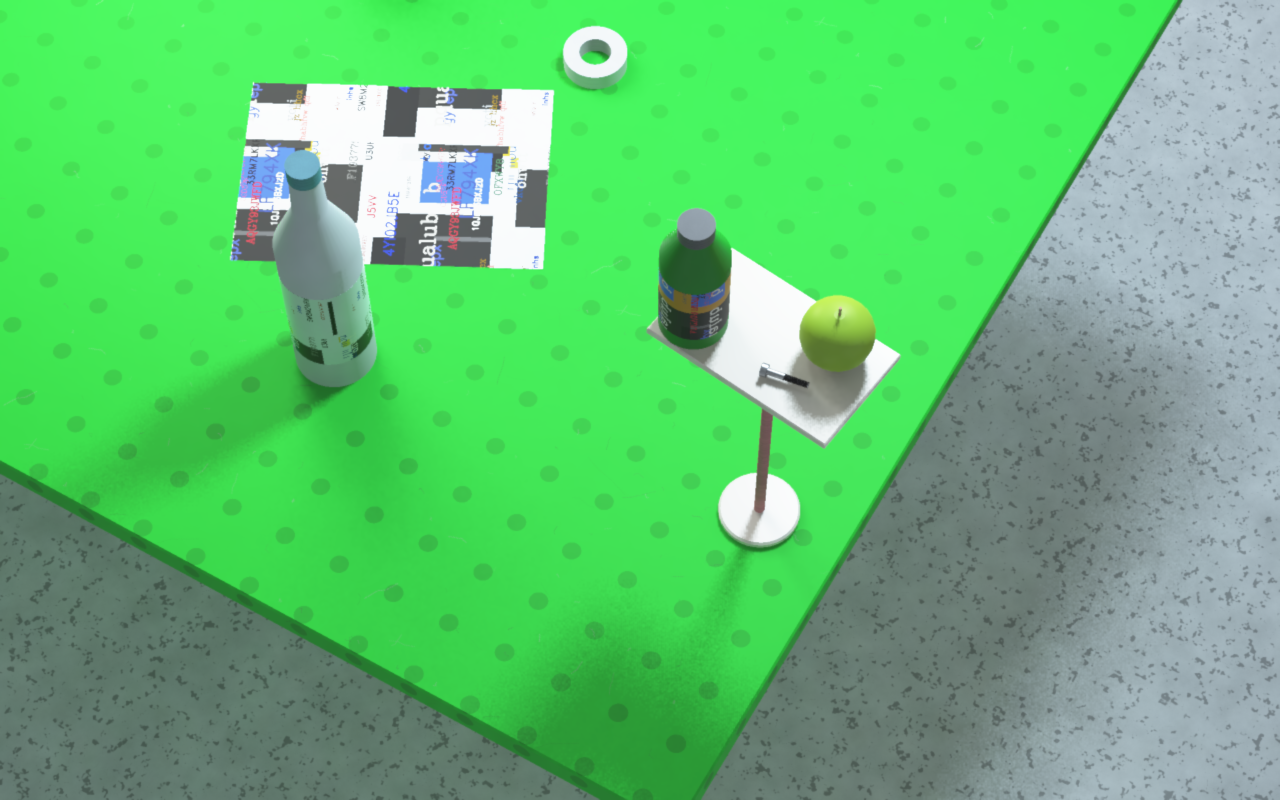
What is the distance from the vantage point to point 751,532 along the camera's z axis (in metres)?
2.44

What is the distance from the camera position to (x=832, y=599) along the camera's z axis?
11.085ft

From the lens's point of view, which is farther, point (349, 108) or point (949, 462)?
point (949, 462)

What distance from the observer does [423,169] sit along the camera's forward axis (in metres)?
2.65

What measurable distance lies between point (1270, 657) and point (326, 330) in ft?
4.71

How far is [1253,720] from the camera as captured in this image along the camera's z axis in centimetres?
329.8

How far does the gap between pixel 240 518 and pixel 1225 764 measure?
4.522ft

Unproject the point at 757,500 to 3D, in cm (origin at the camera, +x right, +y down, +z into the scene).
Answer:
(10.5, 8.9, 242.8)

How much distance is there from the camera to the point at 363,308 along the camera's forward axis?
2.45 metres

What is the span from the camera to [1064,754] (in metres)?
3.27

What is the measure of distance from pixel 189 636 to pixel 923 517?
3.035 ft

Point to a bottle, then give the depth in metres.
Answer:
(694, 282), 2.115 metres

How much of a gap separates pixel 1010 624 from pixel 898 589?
0.14m

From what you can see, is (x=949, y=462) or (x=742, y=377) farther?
(x=949, y=462)

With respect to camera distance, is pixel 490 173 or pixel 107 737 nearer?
pixel 490 173

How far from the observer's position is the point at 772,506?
8.038ft

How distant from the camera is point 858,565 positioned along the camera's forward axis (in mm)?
3403

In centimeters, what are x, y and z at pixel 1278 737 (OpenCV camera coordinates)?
(76.9, 40.6, 328.7)
